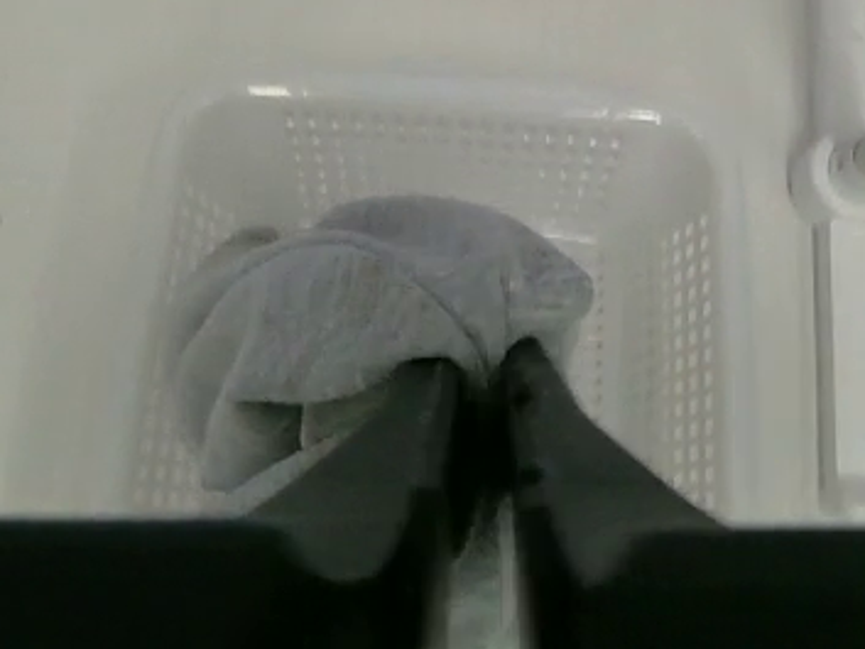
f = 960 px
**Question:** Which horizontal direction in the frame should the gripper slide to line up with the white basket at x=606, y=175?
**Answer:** right

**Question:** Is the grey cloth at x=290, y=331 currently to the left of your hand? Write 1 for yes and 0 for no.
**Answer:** 1

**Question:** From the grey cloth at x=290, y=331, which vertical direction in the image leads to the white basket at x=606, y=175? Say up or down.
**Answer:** up

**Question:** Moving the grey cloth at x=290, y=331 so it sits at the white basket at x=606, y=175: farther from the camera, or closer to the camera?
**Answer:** farther

